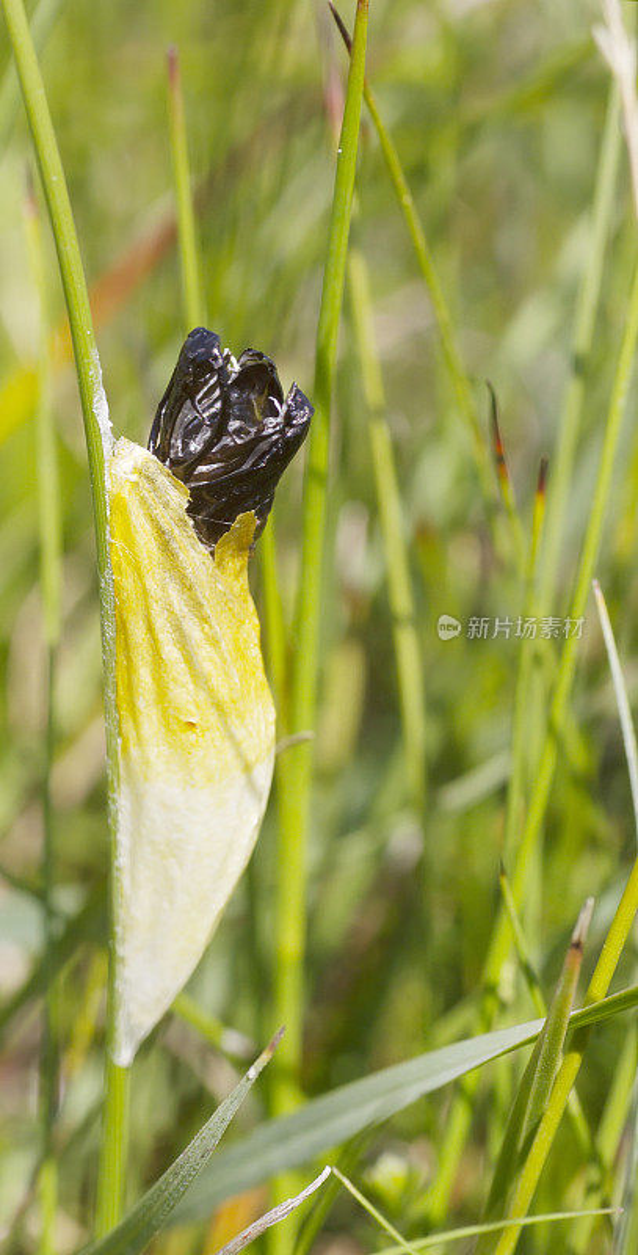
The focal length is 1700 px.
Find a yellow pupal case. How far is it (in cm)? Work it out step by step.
Position in the image: (181, 731)
Edge pixels: (124, 1065), (181, 487)
Span in the image = √((181 − 124)² + (1065 − 487)²) = 581 px
Real span ≈ 2.6 cm
Depth = focal length × real span / span in the image = 1700 × 2.6 / 581 = 7.6 cm
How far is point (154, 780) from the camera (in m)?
0.075
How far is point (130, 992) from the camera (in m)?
0.076
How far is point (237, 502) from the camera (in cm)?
7.6
